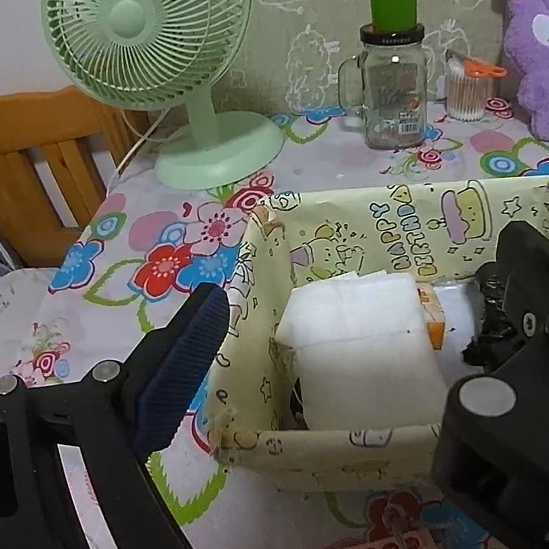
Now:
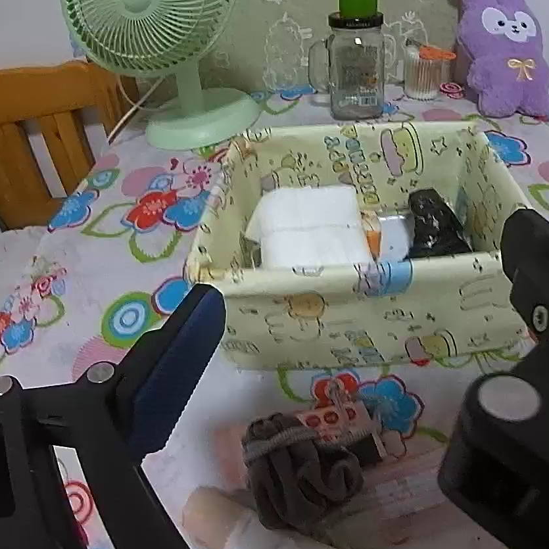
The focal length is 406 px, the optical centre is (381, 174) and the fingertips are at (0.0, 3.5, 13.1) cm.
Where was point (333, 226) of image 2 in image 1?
[389, 333]
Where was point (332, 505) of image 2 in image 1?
out of view
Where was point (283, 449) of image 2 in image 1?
out of view
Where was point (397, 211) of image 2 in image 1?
[457, 280]
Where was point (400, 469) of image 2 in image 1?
out of view
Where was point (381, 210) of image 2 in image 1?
[438, 280]
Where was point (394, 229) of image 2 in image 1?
[454, 304]
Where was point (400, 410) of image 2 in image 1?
[468, 533]
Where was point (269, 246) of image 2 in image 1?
[307, 362]
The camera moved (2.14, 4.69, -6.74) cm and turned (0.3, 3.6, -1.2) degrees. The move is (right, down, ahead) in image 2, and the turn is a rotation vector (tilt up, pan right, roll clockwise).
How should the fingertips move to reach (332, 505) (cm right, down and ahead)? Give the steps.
Same point in image 1: out of view, so can't triangulate
Estimated depth ≈ 14.1 cm
Right of the camera ≈ -2.3 cm
Down from the camera ≈ 15.4 cm
Offset = (right, down, depth) − fingertips = (-2.3, 15.4, 14.1) − (0.0, 3.5, 13.1) = (-2.3, 11.9, 1.0) cm
Is that point where the fingertips would close? no
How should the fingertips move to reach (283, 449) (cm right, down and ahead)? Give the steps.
Same point in image 1: out of view, so can't triangulate
Estimated depth ≈ 15.3 cm
Right of the camera ≈ -4.6 cm
Down from the camera ≈ 12.8 cm
Offset = (right, down, depth) − fingertips = (-4.6, 12.8, 15.3) − (0.0, 3.5, 13.1) = (-4.6, 9.3, 2.2) cm
Is that point where the fingertips would close? no
